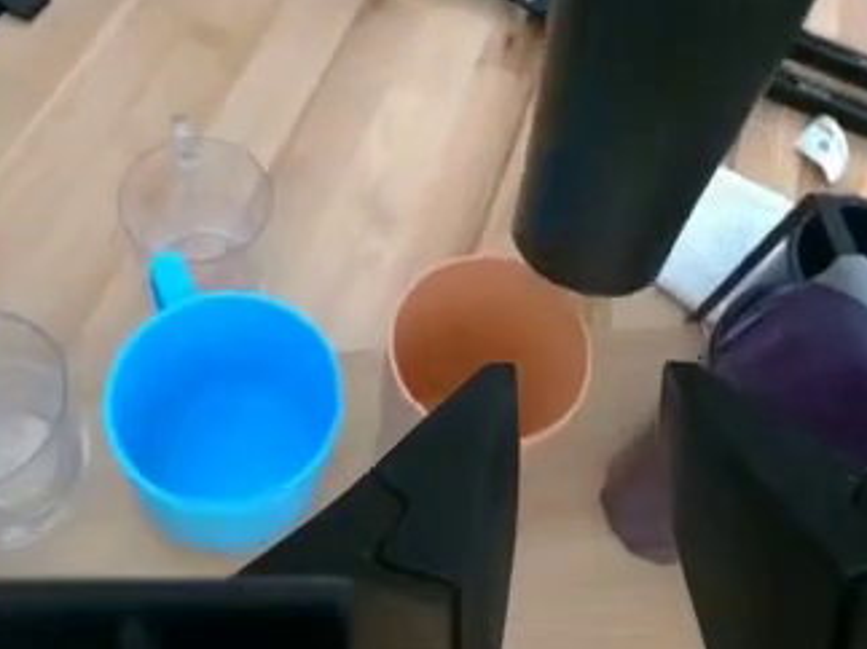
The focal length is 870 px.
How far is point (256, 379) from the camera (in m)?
0.40
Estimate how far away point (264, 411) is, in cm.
41.6
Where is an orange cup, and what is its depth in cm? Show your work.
Position in the image: (481, 312)
Edge pixels: (397, 316), (588, 370)
Apparent span = √((588 − 397)² + (370 − 316)²) = 198 px
Actual span ≈ 7.6 cm
Depth = focal length × actual span / apparent span = 870 × 7.6 / 198 = 33.4 cm
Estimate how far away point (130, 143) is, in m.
0.52
